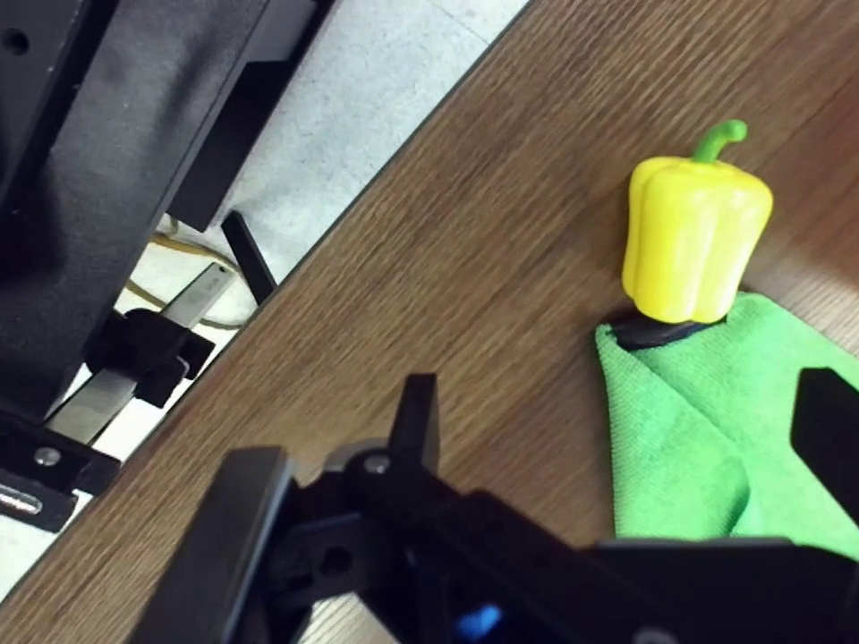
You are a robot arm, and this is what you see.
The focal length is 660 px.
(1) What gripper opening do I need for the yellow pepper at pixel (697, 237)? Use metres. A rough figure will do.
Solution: 0.05m
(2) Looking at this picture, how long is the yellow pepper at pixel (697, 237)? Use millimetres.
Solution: 70mm
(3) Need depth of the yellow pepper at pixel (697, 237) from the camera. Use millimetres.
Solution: 234mm
